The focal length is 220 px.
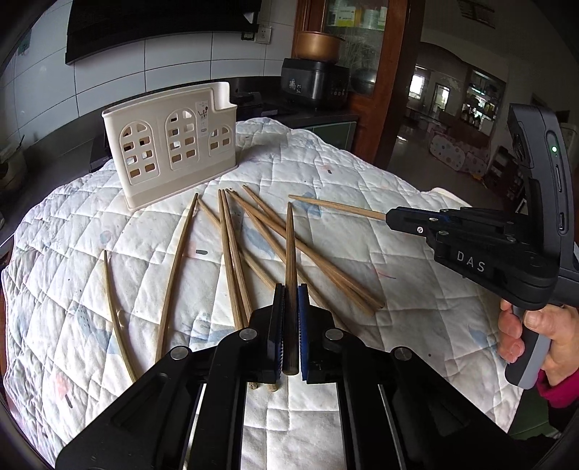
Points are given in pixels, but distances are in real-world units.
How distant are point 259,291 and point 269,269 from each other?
0.091 feet

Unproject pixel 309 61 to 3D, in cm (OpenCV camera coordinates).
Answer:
(7.7, -74.9, 75.3)

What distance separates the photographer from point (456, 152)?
2.774 meters

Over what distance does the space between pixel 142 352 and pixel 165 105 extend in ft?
0.870

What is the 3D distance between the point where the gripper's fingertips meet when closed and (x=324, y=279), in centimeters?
8.9

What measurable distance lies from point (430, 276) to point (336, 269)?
0.405 feet

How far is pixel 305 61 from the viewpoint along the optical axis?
2.496ft

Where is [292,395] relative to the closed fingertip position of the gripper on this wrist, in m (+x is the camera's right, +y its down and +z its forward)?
(0.001, 0.082, 0.000)

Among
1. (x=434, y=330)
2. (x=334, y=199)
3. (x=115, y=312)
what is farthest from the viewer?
(x=334, y=199)

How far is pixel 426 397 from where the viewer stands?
4.5 cm

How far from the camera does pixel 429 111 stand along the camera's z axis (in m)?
3.877

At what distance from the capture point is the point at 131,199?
0.816 feet

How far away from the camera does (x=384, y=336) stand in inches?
6.72

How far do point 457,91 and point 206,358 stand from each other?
579.8 centimetres

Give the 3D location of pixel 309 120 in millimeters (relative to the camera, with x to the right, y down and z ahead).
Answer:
(66, -436, 775)

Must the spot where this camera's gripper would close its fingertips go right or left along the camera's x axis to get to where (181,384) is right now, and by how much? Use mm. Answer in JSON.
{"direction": "left", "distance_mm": 36}

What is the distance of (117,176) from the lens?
321 mm

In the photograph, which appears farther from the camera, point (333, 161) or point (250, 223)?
point (333, 161)

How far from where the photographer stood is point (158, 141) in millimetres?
230

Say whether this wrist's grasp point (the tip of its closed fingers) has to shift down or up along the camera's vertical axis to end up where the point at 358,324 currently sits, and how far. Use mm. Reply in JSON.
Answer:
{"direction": "down", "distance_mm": 45}

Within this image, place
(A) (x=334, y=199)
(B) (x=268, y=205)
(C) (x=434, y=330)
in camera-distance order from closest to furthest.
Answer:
(C) (x=434, y=330) → (B) (x=268, y=205) → (A) (x=334, y=199)

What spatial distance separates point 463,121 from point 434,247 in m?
5.210

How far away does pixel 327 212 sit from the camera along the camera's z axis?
29.3cm

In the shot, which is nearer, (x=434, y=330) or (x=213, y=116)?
(x=434, y=330)

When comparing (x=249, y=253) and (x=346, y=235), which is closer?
(x=249, y=253)

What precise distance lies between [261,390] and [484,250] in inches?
6.65

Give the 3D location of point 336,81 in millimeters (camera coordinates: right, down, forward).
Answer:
(199, -684, 812)
